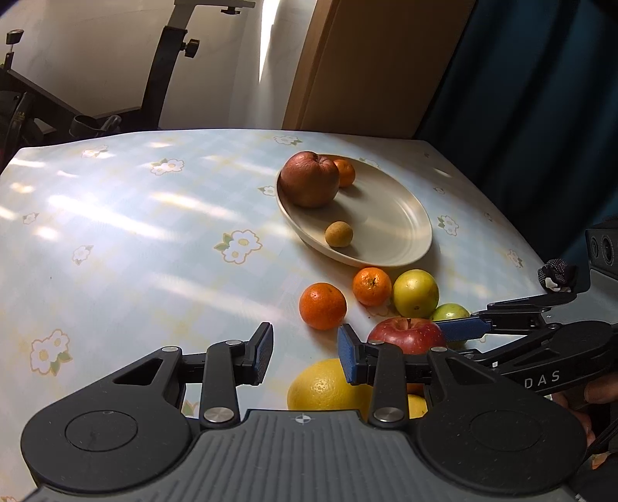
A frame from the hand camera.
Prompt: Can you tell if the spot at (374,289) is more than 10 centimeters away from the camera? Format: JSON
Response: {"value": true}

Prompt: i need the depth for the spot at (406,207)
Use cm. Round it. Format: JSON
Response: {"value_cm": 36}

Prompt: Along the optical axis, what's the offset from the spot at (362,116) to the spot at (228,27), in cm? Round it. Format: JSON
Response: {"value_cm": 18}

Prompt: Identify the one closer to the camera: the spot at (359,211) or the spot at (367,348). Format: JSON
Response: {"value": "spot at (367,348)"}

Prompt: depth of the spot at (385,370)
Use cm. Round it. Format: JSON
Response: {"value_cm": 8}

Prompt: how far the spot at (359,211) from the spot at (374,289)
Use cm. Round it. Format: JSON
Response: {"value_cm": 13}

Prompt: For the log: distance between the spot at (228,27) and the spot at (385,370), in cm? Round it. Format: JSON
Response: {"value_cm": 106}

